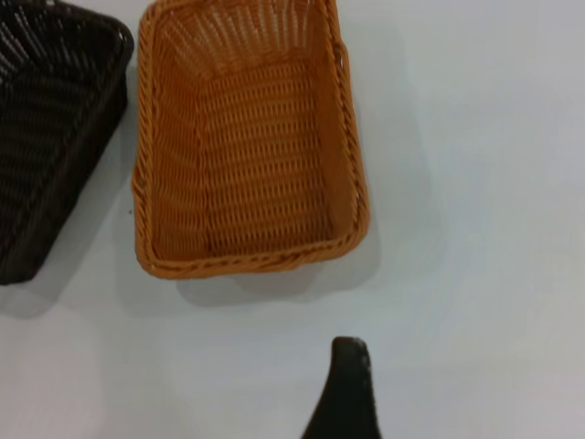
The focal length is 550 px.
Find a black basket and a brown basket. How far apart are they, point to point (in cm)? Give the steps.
Black basket: pixel (66, 54), depth ≈ 65.1 cm
Brown basket: pixel (249, 183), depth ≈ 56.8 cm
Gap in the image plane ≈ 26.7 cm
Depth gap = 65.1 - 56.8 = 8.3 cm
Straight-line distance = √(gap in the image plane² + depth gap²) = √(26.7² + 8.3²) = 28.0 cm
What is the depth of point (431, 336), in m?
0.484
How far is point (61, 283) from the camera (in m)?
0.567
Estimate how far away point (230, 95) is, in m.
0.617
